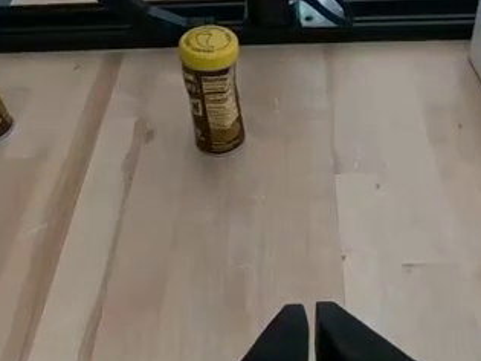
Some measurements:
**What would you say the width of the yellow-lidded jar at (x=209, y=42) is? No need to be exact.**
4 centimetres

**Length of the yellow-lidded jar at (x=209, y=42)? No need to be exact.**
11 centimetres

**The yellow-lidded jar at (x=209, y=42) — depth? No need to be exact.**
40 centimetres

